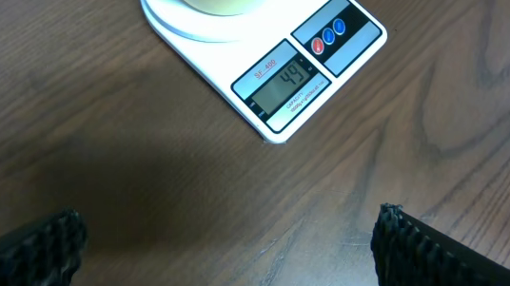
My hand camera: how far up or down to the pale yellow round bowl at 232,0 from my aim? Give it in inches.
2.0 up
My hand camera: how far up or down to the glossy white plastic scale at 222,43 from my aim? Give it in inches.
0.6 up
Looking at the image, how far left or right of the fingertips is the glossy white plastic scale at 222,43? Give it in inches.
0.3 to the left
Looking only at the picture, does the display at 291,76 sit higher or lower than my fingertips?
higher
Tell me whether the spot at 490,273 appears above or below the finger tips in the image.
below
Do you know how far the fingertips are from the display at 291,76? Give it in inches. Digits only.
7.1
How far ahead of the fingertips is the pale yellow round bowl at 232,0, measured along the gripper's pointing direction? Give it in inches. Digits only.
6.6
